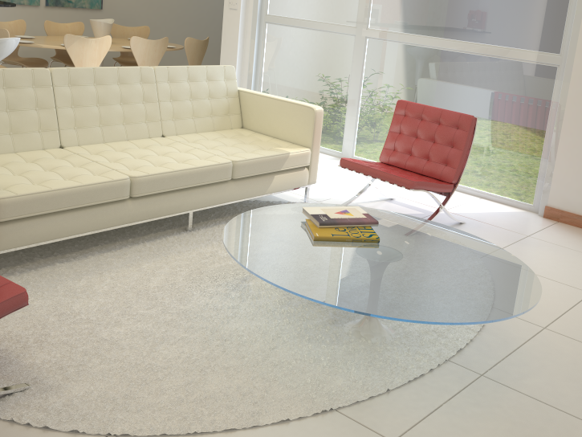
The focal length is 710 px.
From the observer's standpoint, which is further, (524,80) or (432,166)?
(524,80)

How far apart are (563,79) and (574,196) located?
906mm

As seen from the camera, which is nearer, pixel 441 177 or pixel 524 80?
pixel 441 177

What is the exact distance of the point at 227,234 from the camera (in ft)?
11.0

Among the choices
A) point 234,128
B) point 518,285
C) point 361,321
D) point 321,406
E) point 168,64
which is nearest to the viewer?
point 321,406

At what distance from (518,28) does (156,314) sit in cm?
376

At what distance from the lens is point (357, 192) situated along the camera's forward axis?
5.80 metres

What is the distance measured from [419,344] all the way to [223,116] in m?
2.75

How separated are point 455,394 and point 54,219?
2175mm

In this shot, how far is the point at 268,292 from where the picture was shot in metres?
3.74

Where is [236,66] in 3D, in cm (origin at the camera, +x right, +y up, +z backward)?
(-58, 161, -746)

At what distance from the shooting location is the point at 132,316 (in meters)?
3.37

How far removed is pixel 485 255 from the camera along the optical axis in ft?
11.1

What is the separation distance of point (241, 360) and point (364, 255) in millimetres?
722

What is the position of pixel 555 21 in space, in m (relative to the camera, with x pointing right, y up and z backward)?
(2.04, 1.51, -5.29)

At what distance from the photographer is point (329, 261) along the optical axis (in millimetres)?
3150

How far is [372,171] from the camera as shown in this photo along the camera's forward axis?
492 centimetres

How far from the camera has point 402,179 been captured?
4.74m

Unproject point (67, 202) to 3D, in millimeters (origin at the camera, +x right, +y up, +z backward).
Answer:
(-1159, 84, -3750)

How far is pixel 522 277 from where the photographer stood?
10.4 feet

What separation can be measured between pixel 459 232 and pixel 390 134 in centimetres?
187

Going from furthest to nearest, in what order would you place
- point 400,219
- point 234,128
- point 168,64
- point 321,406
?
point 168,64
point 234,128
point 400,219
point 321,406
